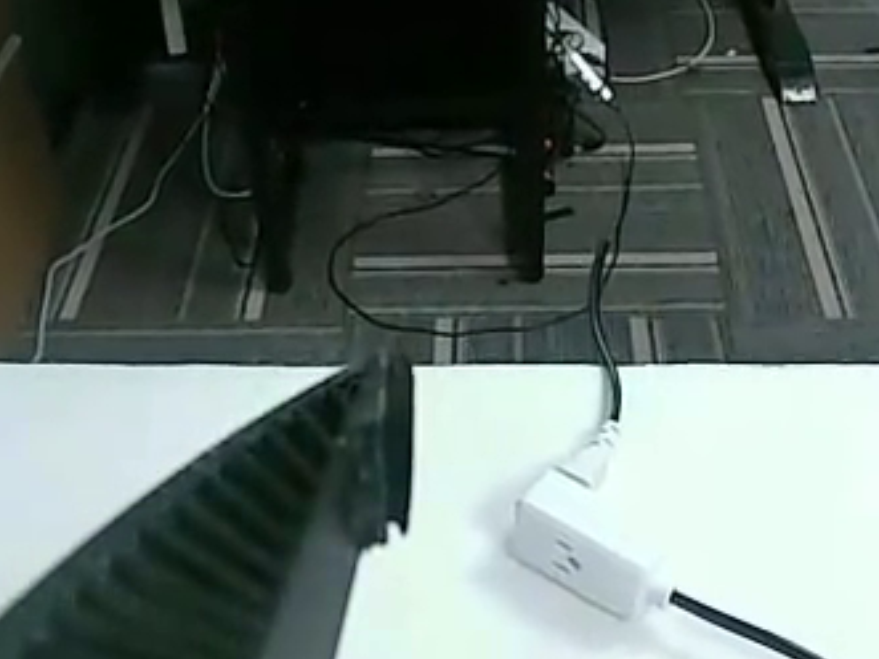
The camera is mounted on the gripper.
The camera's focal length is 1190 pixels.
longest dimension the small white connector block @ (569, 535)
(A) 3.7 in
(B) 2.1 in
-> (B)
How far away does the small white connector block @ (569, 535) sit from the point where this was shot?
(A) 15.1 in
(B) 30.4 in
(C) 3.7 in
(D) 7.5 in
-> (A)
